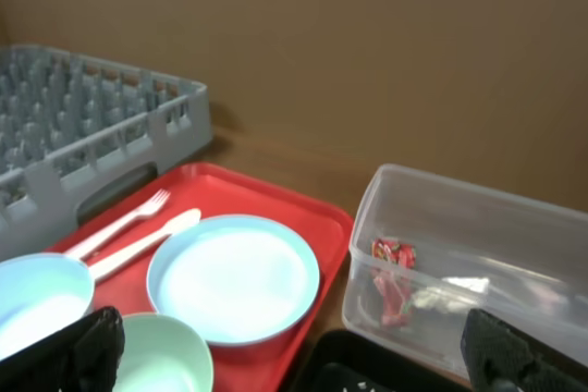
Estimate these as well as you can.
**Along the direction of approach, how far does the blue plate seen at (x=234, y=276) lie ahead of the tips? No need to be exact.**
About 25 centimeters along the axis.

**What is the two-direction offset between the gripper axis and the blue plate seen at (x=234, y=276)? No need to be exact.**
It's 7 centimeters left and 18 centimeters down.

